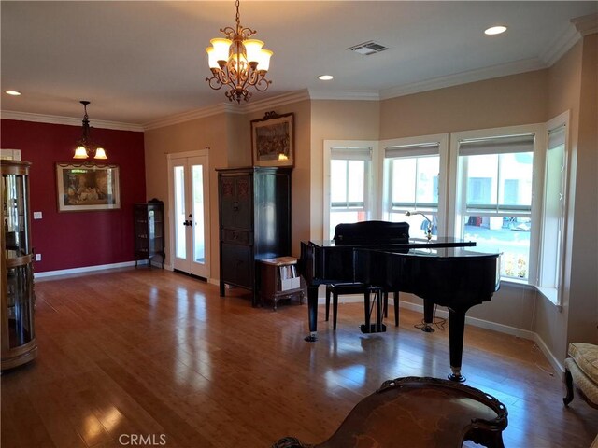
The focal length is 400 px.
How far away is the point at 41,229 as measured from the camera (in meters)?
6.50

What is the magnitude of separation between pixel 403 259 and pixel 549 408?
1.38m

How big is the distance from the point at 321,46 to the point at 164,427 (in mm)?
3100

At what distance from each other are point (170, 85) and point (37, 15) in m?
1.91

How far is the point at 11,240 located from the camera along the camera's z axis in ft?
10.8

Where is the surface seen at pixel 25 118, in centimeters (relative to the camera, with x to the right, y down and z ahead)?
(-431, -167, 625)

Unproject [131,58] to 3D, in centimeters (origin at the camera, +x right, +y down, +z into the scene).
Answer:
(-155, -153, 365)

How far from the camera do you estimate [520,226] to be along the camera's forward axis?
400cm

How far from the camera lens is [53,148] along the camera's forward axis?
655cm

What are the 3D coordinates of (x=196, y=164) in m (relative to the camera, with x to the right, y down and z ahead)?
(-1.64, -0.95, 6.36)

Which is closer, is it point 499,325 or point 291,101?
point 499,325

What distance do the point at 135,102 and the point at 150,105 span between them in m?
0.24

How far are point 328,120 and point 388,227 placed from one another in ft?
5.85

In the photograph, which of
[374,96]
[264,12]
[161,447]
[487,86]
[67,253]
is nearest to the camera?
[161,447]

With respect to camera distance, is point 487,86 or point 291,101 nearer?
point 487,86

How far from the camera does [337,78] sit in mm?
4383

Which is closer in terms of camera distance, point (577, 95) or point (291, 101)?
point (577, 95)

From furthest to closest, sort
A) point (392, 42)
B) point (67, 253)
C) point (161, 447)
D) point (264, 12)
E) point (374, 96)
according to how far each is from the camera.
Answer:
point (67, 253)
point (374, 96)
point (392, 42)
point (264, 12)
point (161, 447)

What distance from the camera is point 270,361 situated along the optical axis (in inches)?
134

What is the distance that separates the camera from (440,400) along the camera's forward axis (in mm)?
1931

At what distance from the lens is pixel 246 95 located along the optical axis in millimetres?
2586

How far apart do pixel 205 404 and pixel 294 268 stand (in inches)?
97.5

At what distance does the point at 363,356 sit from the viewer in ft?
11.5
